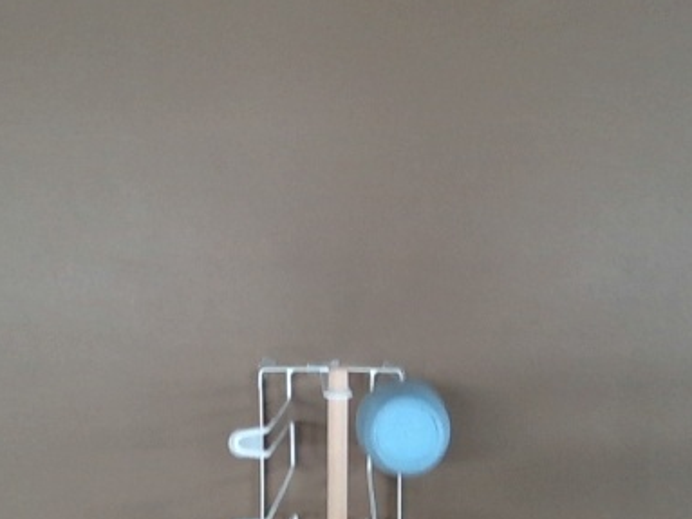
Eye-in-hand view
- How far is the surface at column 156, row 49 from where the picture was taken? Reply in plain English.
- Roughly 66.6cm from the viewpoint.
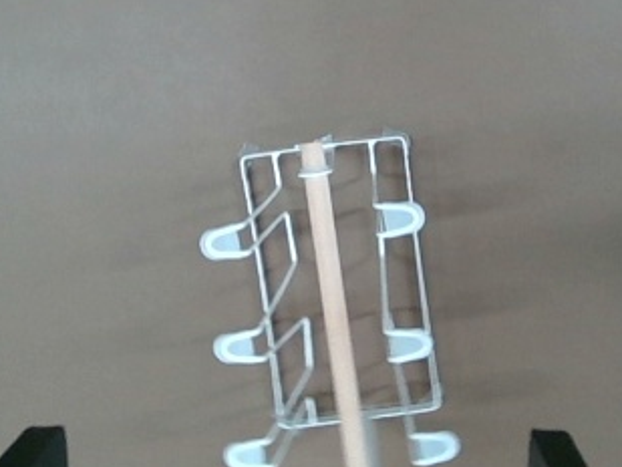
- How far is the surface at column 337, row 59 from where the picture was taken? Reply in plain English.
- Roughly 61.2cm from the viewpoint.
